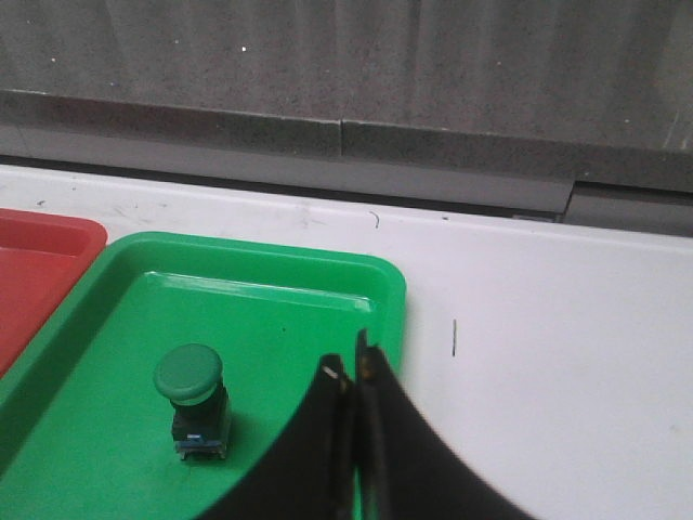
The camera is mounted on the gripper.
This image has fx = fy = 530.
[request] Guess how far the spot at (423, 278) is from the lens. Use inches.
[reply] The spot at (423, 278) appears at a camera distance of 18.8 in.
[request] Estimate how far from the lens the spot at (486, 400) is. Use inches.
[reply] Seen from the camera, the spot at (486, 400) lies at a depth of 15.1 in.
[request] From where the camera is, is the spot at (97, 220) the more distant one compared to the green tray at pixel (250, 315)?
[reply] yes
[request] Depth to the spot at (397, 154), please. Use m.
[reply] The spot at (397, 154) lies at roughly 0.514 m from the camera.
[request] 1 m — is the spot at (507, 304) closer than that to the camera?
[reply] yes
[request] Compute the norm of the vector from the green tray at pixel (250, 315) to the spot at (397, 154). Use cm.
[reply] The straight-line distance between the green tray at pixel (250, 315) and the spot at (397, 154) is 20.8 cm.
